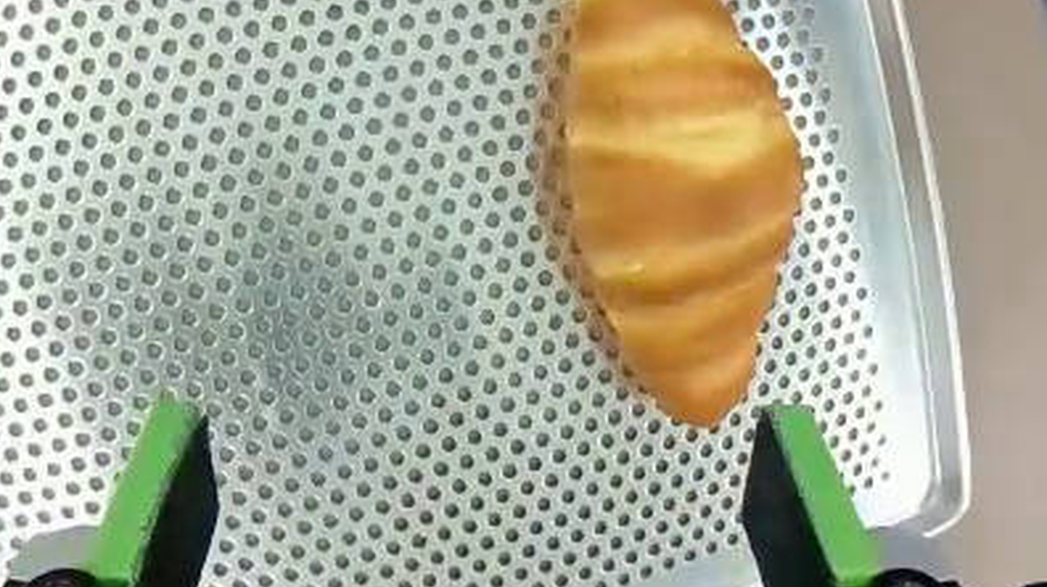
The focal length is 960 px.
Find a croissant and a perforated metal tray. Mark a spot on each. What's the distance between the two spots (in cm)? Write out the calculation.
Croissant: at (683, 170), depth ≈ 24.6 cm
Perforated metal tray: at (85, 96), depth ≈ 26.2 cm
Gap in the image plane ≈ 16.8 cm
Depth gap = 26.2 - 24.6 = 1.6 cm
Total distance = √(gap in the image plane² + depth gap²) = √(16.8² + 1.6²) = 16.9 cm
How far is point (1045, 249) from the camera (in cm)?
33.2
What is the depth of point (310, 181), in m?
0.27
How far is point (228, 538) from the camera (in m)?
0.27
